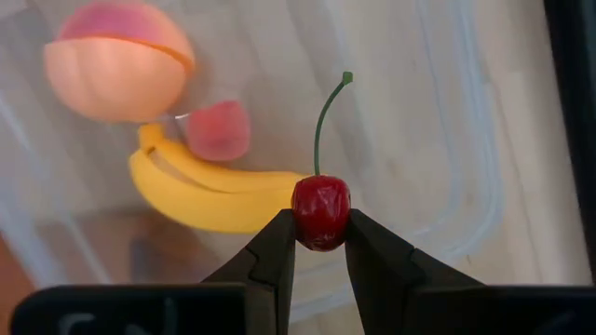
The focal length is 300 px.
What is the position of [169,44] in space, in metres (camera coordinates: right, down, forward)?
(-0.050, -0.051, 0.119)

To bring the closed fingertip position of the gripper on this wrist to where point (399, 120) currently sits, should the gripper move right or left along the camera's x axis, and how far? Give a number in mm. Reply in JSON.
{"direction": "right", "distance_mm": 50}

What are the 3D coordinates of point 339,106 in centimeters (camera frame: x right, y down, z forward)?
(2.5, -3.6, 16.9)

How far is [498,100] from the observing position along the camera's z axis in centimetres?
17.6

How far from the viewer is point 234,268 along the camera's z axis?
0.064 m

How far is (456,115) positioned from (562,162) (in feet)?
0.261

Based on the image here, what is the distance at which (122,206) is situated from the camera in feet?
0.574

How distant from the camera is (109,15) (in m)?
0.114

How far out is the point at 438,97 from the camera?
172mm

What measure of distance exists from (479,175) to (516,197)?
3.1 cm

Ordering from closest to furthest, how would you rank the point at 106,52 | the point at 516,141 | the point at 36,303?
the point at 36,303 < the point at 106,52 < the point at 516,141

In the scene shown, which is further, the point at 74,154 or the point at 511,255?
the point at 511,255

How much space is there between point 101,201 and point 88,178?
0.015 m

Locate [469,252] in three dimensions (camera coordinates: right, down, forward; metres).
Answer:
(0.115, 0.054, 0.197)

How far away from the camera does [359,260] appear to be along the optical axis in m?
0.088

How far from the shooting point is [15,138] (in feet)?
0.534

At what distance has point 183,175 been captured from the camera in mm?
142

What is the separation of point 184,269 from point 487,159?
0.197 meters

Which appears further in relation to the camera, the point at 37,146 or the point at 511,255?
the point at 511,255

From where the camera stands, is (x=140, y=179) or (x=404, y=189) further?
(x=404, y=189)

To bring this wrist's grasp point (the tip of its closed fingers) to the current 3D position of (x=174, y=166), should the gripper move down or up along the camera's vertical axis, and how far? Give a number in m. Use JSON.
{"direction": "up", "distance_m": 0.021}

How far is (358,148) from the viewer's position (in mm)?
175

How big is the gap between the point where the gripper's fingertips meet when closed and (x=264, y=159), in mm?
74

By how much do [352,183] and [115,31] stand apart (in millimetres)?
137

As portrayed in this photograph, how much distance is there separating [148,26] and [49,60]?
0.038m

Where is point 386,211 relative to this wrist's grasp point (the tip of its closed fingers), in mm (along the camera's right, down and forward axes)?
(46, 7, 77)

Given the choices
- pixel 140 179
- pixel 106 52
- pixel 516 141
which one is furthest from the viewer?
pixel 516 141
